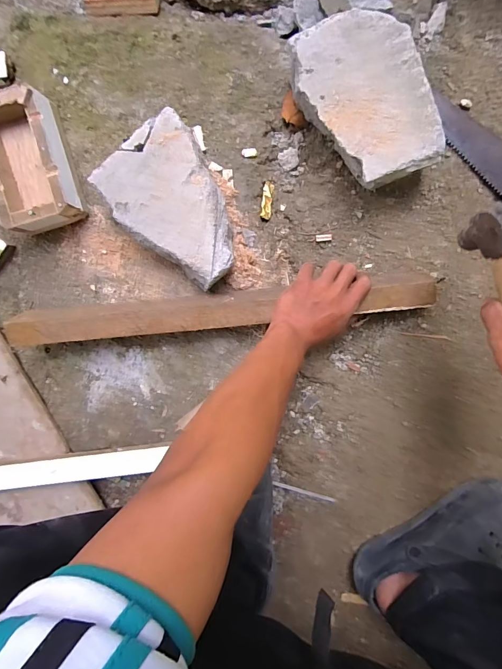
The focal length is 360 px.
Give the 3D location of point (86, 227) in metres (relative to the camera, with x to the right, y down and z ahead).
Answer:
(-0.242, -0.159, 0.521)

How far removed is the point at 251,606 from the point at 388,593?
20.0cm

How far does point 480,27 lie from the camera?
0.466 m

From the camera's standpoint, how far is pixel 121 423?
1.842ft

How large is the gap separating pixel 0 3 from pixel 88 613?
770 mm

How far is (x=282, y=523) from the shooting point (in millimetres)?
580

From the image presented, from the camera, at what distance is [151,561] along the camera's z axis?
0.610 ft

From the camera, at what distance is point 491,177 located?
485 millimetres

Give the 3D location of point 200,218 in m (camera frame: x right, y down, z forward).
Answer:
(-0.063, -0.145, 0.440)

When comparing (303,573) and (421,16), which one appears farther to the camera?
(303,573)

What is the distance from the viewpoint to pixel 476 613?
16.34 inches

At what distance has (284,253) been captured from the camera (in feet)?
1.737

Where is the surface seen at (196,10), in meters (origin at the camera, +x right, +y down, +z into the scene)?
(-0.081, -0.482, 0.511)

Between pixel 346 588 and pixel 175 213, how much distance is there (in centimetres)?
60.8

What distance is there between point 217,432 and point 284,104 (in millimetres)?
458

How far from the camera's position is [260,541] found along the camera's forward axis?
1.629 feet

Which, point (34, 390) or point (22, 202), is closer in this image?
point (22, 202)

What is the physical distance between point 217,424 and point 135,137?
0.363 m

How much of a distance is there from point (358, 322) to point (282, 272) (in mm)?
133

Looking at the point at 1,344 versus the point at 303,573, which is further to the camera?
the point at 303,573

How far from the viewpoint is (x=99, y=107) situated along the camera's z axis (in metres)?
0.497
